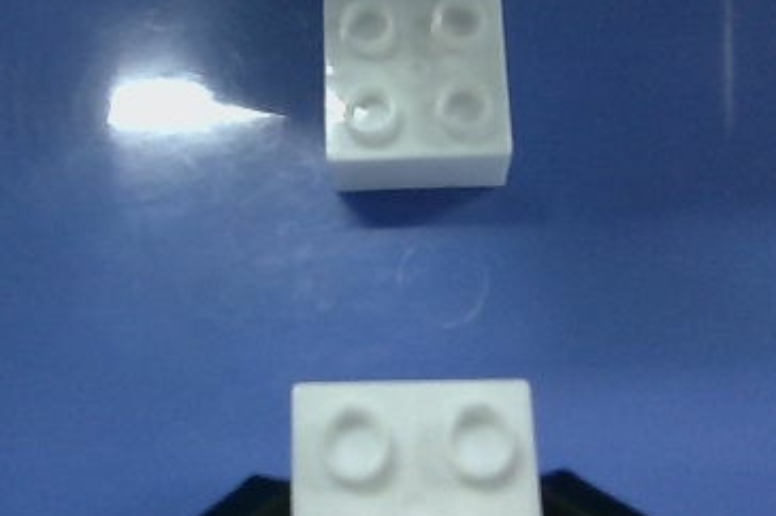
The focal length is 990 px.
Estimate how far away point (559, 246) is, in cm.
18.1
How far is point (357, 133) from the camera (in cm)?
16.8
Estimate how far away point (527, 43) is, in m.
0.195
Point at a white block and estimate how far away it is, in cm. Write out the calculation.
Location: (416, 497)
Edges: (293, 512), (540, 512)
Apparent size = 540 - 293 = 247 px
Real size ~ 3.1 cm
Distance = focal length * real size / apparent size = 990 * 3.1 / 247 = 12.4 cm
